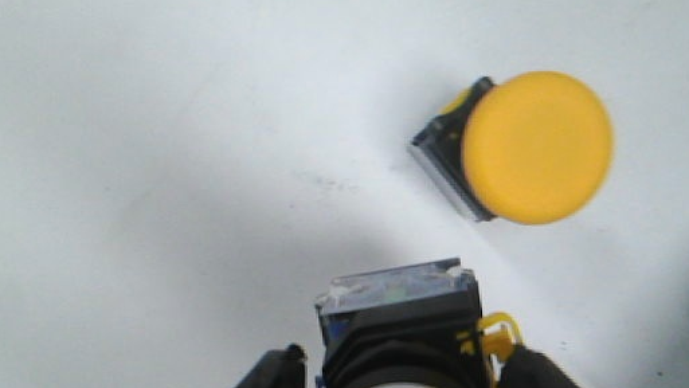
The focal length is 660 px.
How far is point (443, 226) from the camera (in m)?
0.236
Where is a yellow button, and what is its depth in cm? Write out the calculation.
Location: (539, 133)
Edge pixels: (537, 71), (537, 223)
Size in pixels = 223 - 71 = 152 px
Real size ≈ 3.6 cm
Depth = focal length * real size / size in pixels = 660 * 3.6 / 152 = 15.6 cm
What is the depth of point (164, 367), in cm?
22.4
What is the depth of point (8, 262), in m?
0.212
